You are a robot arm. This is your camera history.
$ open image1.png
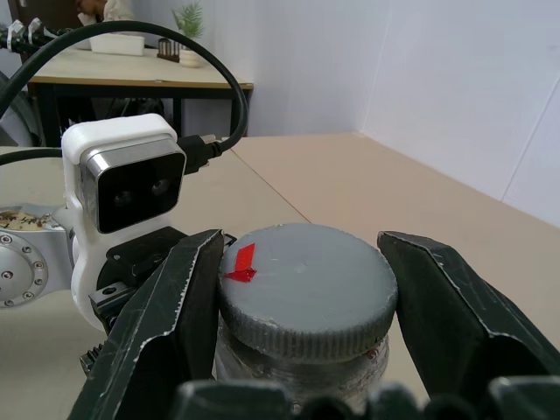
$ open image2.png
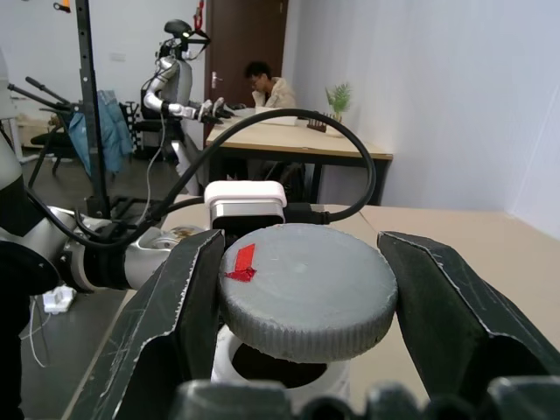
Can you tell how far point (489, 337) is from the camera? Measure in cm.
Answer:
6.0 cm.
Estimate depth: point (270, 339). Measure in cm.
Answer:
7.4 cm.
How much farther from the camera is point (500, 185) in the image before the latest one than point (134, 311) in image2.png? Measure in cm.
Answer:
57.0 cm.
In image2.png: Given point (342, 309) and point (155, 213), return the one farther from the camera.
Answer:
Point (155, 213).
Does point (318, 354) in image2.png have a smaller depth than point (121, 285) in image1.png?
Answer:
Yes.
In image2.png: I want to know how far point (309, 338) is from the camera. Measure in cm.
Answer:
7.2 cm.
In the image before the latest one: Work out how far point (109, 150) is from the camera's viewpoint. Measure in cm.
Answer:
14.0 cm.
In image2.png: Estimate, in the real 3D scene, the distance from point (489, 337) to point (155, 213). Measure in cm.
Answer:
25.4 cm.
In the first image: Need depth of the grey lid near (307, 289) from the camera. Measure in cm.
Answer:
8.2 cm.
